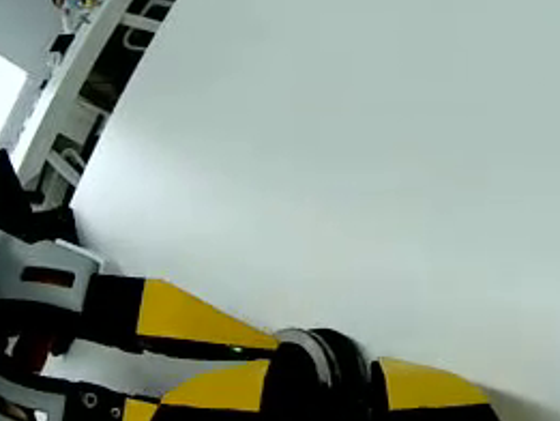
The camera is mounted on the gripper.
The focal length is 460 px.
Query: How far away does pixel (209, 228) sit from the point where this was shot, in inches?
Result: 9.8
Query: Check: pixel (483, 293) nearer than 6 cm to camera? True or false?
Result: false
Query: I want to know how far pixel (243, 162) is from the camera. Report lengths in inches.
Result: 9.8
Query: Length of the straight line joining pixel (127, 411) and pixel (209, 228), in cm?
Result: 13.4
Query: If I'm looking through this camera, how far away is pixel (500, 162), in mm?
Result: 131
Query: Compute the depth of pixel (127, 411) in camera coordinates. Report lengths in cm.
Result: 12.7
